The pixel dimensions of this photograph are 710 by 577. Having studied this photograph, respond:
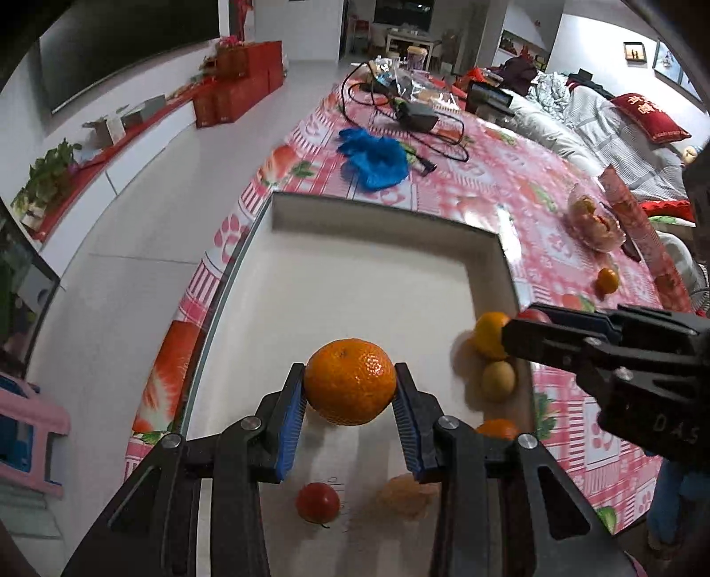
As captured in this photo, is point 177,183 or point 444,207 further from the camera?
point 177,183

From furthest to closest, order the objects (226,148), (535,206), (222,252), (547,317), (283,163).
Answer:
(226,148), (535,206), (283,163), (222,252), (547,317)

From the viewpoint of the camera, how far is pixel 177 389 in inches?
5.66

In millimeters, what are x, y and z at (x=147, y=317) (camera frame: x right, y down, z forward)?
(-690, 49, 754)

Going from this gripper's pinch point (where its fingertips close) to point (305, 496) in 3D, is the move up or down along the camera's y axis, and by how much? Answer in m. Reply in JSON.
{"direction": "down", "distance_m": 0.066}

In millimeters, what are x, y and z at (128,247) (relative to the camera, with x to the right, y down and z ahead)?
(-954, -239, 885)

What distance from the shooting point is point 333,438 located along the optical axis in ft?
0.49

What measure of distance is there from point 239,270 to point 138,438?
0.13 meters

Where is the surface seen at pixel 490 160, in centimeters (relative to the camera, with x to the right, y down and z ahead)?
(24.2, -24.3, 37.3)

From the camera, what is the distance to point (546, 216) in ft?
1.02

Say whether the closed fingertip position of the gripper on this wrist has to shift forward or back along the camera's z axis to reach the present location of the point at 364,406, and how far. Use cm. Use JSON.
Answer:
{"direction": "back", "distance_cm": 3.6}

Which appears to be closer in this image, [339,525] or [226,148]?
[339,525]

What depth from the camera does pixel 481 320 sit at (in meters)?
0.18

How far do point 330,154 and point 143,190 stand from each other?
4.554 ft

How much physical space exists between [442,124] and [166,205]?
1212mm

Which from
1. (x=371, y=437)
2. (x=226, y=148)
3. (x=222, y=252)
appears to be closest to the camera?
(x=371, y=437)

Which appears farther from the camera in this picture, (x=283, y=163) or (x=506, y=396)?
(x=283, y=163)

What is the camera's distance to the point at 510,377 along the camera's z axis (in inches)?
6.16

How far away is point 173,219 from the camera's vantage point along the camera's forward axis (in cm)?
99.1

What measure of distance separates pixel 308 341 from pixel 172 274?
0.92 metres

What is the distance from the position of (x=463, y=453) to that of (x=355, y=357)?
53mm

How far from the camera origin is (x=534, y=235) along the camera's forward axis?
10.97 inches

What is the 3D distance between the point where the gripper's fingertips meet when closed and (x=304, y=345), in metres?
0.06

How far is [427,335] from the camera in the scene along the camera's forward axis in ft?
0.64

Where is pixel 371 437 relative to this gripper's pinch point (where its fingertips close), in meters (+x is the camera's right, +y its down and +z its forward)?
(0.014, 0.048, 0.022)

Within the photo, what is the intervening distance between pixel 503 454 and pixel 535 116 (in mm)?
2212

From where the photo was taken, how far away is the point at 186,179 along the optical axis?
114.7 cm
